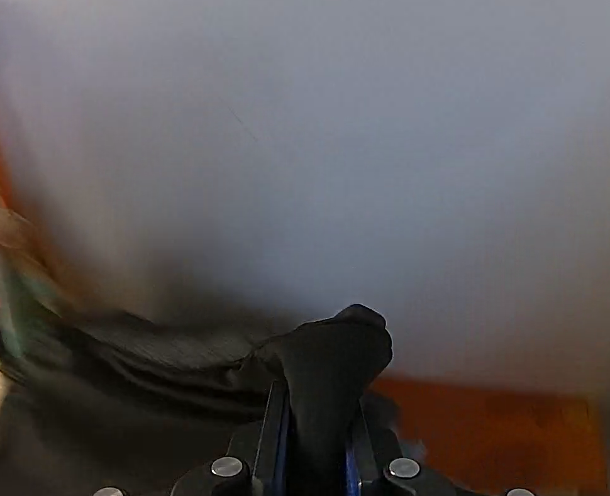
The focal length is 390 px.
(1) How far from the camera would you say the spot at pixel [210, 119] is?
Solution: 0.184 metres
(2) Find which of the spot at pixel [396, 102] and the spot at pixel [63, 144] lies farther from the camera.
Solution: the spot at pixel [63, 144]
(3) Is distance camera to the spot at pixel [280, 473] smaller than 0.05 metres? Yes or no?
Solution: no
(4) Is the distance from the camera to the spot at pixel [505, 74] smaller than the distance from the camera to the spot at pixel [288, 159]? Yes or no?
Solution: yes
